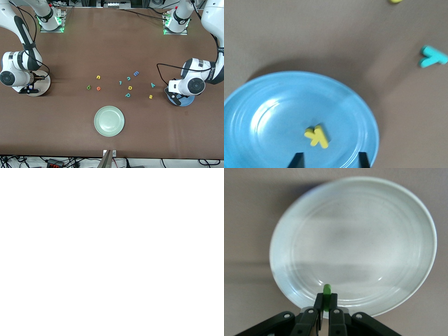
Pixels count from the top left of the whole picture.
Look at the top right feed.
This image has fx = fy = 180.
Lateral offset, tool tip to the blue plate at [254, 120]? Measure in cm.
left 9.8 cm
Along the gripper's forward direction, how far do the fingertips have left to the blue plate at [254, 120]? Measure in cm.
5.5 cm
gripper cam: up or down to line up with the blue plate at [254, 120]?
up
